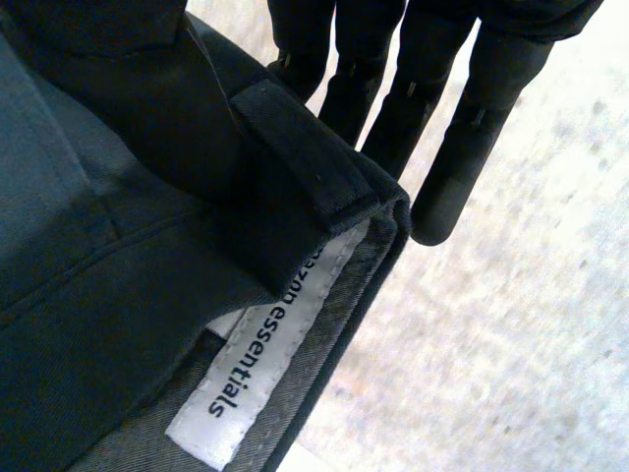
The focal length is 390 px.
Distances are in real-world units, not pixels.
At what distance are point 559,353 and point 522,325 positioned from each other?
2.63 inches

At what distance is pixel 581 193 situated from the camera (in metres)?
0.537

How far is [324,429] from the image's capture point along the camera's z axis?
1.916 feet

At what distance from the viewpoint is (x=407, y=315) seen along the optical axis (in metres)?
0.564

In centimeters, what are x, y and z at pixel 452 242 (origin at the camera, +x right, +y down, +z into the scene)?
(20.2, 1.4, 55.3)

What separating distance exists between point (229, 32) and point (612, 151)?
0.565m

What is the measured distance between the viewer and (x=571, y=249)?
0.543m

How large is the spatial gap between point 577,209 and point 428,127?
0.785 ft

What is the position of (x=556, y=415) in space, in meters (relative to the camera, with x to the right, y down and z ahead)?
(0.358, 0.266, 0.558)

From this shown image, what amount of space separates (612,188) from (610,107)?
0.111 m

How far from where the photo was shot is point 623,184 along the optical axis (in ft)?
1.747

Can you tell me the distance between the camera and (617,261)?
1.768 ft

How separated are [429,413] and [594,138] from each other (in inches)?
17.95

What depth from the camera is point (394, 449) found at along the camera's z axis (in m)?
0.579

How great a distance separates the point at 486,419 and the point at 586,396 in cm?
14.5

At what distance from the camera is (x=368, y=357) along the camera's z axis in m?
0.572

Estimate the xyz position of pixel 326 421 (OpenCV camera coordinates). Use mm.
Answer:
(24, 285, 583)

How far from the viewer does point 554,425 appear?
560 mm
